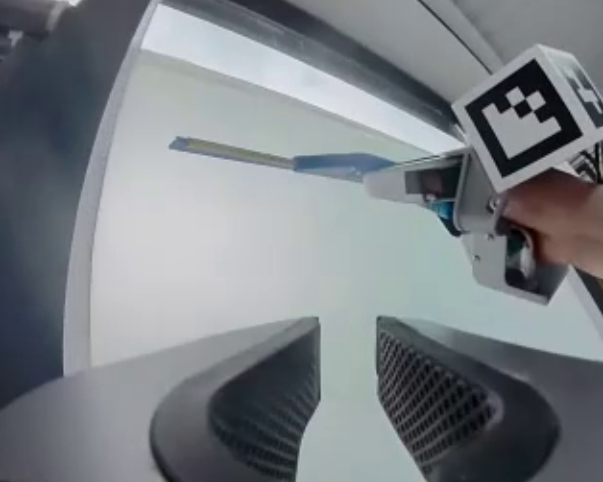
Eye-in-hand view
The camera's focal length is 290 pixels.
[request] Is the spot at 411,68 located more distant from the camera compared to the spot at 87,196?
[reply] Yes
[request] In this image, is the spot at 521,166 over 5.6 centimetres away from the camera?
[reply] Yes
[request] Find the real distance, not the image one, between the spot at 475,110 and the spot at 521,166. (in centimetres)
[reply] 4.4
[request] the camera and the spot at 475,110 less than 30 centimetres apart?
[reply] Yes
